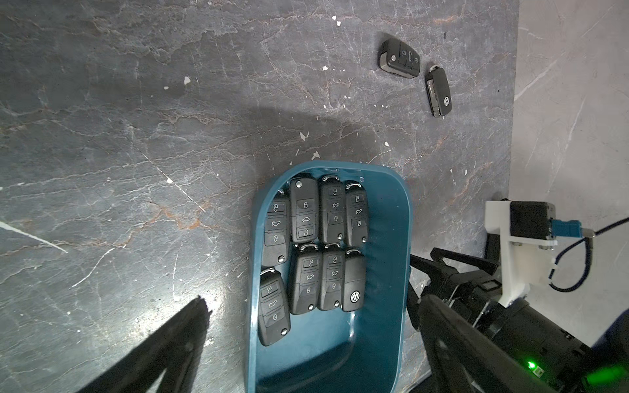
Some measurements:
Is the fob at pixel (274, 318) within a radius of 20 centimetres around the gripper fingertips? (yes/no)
Yes.
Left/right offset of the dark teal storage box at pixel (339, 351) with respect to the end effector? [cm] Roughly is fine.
Measured sideways from the fingers, the position of the dark teal storage box at pixel (339, 351) is 3 centimetres to the right.
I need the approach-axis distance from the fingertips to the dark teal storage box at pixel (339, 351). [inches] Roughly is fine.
In the gripper's forward direction, the gap from the tips to the dark teal storage box at pixel (339, 351) measures 4 inches.
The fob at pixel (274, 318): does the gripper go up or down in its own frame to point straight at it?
For pointing at the fob at pixel (274, 318), the required vertical shift in the gripper's own frame is down.
